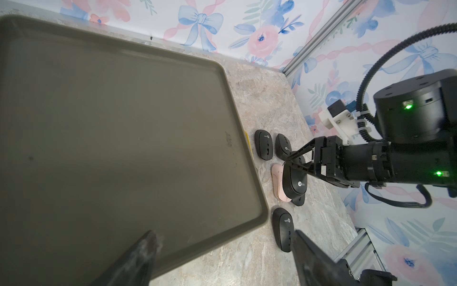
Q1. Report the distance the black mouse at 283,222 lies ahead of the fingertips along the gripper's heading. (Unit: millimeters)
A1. 221

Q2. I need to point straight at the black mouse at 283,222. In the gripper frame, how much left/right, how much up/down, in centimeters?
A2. right 14.9, down 26.4

